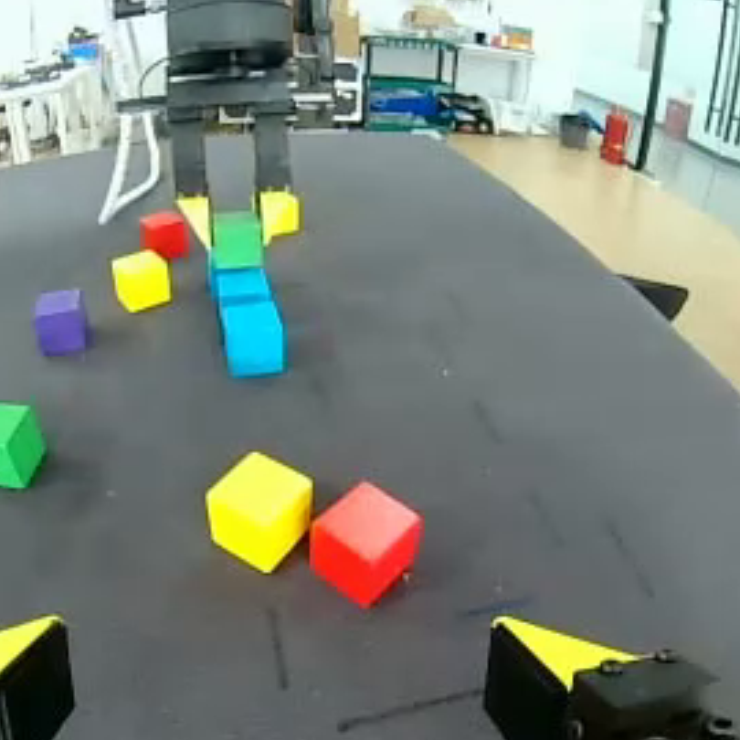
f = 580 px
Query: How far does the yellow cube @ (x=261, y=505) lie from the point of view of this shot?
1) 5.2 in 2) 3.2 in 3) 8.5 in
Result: 3) 8.5 in
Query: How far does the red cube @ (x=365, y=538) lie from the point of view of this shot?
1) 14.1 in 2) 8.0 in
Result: 2) 8.0 in
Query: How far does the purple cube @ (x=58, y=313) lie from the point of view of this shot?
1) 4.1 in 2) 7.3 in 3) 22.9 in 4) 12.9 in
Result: 4) 12.9 in
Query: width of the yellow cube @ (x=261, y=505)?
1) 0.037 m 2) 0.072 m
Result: 1) 0.037 m
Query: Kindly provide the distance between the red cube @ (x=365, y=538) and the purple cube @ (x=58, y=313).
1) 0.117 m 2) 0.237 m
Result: 2) 0.237 m
